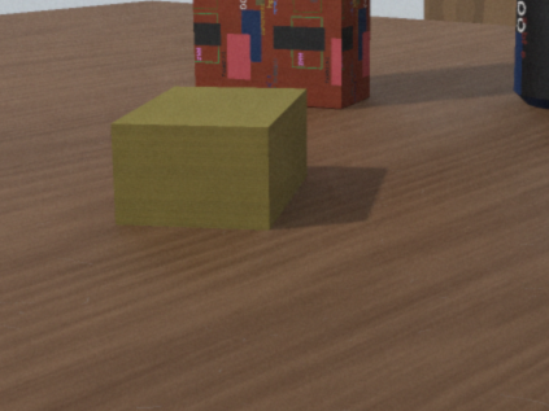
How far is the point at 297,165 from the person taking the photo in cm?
41.8

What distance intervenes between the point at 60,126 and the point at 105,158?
0.256ft

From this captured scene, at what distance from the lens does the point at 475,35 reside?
2.868ft

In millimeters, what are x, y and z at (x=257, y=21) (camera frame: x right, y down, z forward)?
(-8, -92, 584)

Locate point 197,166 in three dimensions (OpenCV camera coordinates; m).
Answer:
(-0.024, -0.012, 0.368)

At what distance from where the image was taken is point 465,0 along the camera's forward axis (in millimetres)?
2721

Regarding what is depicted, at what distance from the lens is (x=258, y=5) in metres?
0.581

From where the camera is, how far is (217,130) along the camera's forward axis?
1.192 ft

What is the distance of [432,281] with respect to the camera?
317 millimetres

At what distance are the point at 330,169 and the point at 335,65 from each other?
132mm

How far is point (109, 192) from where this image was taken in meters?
0.419

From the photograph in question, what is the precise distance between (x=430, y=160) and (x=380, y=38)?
1.367 ft

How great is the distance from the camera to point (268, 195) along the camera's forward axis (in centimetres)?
36.6

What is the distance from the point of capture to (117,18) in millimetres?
1033

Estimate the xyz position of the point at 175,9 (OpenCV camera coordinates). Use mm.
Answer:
(-94, -187, 1111)
